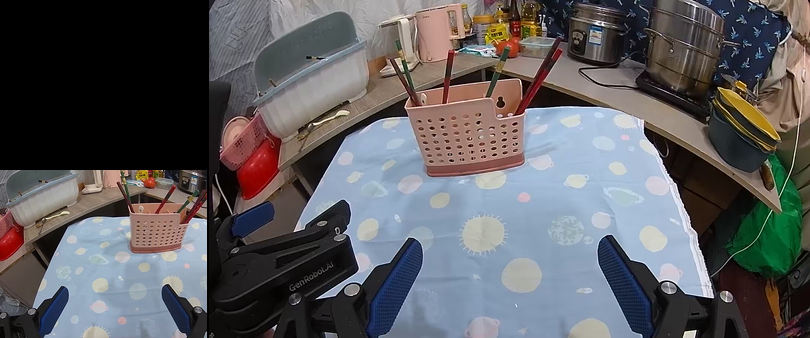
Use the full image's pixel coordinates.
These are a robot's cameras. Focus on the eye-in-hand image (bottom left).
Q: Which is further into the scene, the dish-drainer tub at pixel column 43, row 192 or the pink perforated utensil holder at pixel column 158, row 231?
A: My answer is the dish-drainer tub.
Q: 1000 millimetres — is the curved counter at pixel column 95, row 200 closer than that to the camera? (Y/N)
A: Y
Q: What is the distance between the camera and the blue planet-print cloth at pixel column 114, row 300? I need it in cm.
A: The camera is 28.6 centimetres from the blue planet-print cloth at pixel column 114, row 300.
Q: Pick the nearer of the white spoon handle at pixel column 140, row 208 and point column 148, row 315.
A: Point column 148, row 315, I think.
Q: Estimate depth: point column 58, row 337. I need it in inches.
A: Roughly 9.1 inches from the viewpoint.
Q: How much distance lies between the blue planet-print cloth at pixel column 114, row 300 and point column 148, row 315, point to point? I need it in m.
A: I'd say 0.096 metres.
